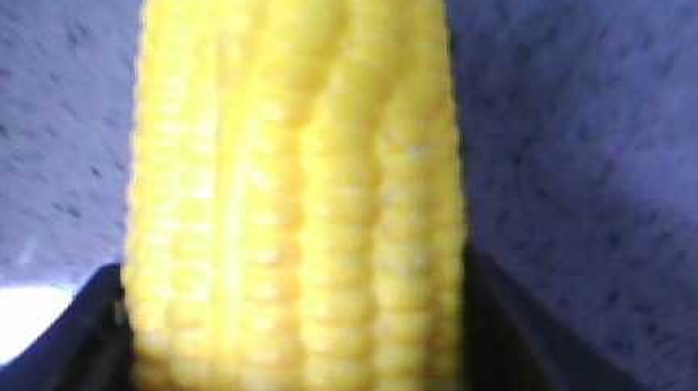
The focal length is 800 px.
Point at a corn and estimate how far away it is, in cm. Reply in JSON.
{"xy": [296, 208], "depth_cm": 8.5}
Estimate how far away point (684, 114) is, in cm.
17.3
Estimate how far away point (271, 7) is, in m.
0.087
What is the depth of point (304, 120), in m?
0.086
